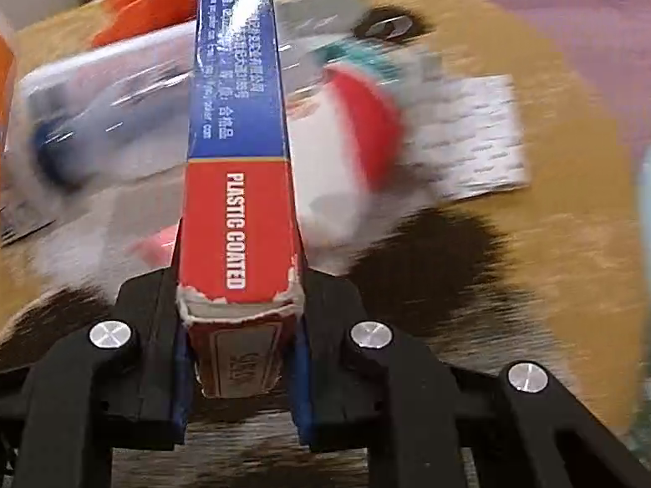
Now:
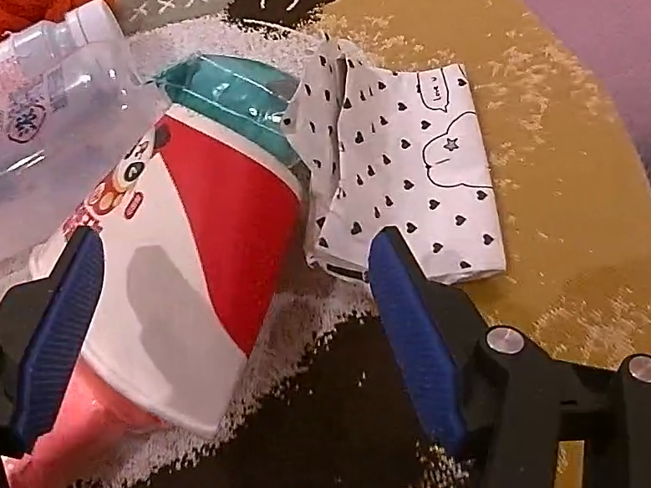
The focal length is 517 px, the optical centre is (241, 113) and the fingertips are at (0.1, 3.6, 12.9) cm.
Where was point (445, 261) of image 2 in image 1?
[489, 175]
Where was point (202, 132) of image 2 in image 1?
[354, 76]
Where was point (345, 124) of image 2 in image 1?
[431, 95]
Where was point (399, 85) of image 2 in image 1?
[465, 83]
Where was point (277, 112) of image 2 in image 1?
[393, 76]
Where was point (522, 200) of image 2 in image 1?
[541, 153]
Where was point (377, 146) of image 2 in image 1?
[448, 112]
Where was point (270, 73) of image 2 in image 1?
[390, 57]
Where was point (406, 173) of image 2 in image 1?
[465, 130]
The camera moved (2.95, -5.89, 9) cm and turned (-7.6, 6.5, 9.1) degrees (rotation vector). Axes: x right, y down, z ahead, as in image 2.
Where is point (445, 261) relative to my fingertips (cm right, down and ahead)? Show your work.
In image 1: (489, 175)
Lens distortion: noticeable, but triangulation still works here
Without the rotation = (489, 175) rotated by (7.6, -6.5, -9.1) degrees = (421, 72)
Disparity in y = 72 - 261 = -189 px
Pixels from centre = 72 - 113 = -41 px
Depth = (focal length * move down - pixels from centre * move ahead) / disparity = (517 * (-5.89) - (-41) * 9) / (-189) = (-3045.13 - (-369)) / (-189) = -2676.13 / (-189) = 14.2 cm
Right of the camera ≈ 6.1 cm
Down from the camera ≈ 4.5 cm
Offset = (right, down, depth) - fingertips = (6.1, 4.5, 14.2) - (0.1, 3.6, 12.9) = (6.0, 0.9, 1.3) cm
Would closing now pinch that exact spot? no
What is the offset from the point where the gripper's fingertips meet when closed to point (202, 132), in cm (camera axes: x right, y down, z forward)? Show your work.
In image 1: (354, 76)
Lens distortion: small
Without the rotation = (354, 76) rotated by (7.6, -6.5, -9.1) degrees = (283, -5)
Disparity in y = -5 - 132 = -137 px
Pixels from centre = -5 - 113 = -118 px
Depth = (focal length * move down - pixels from centre * move ahead) / disparity = (517 * (-5.89) - (-118) * 9) / (-137) = (-3045.13 - (-1062)) / (-137) = -1983.13 / (-137) = 14.5 cm
Right of the camera = (x - centre x) * depth / focal length = (202 - 241) * 14.5 / 517 = -1.1 cm
Down from the camera = (y - centre y) * depth / focal length = (132 - 113) * 14.5 / 517 = 0.5 cm
Offset = (right, down, depth) - fingertips = (-1.1, 0.5, 14.5) - (0.1, 3.6, 12.9) = (-1.2, -3.1, 1.6) cm
Would closing now pinch that exact spot? no
